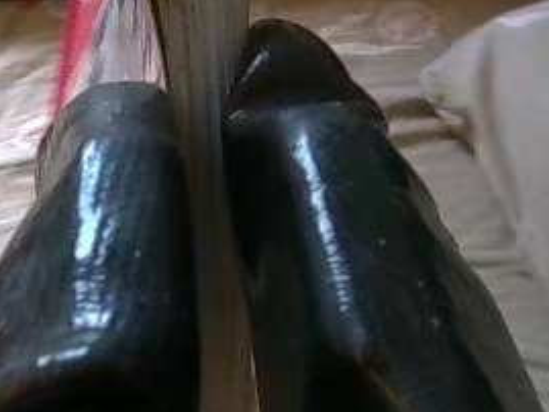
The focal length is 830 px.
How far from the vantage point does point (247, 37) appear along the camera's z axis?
96 mm

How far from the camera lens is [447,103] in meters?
0.65

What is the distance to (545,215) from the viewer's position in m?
0.53

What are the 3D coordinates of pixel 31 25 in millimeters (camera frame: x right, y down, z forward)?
(-255, -188, 822)

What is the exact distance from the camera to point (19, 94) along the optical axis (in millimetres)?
741

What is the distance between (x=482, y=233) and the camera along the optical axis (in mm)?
587

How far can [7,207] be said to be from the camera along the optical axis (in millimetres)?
634

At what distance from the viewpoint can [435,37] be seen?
2.495ft

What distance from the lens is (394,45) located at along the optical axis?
29.79 inches

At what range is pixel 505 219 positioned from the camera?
1.950 ft
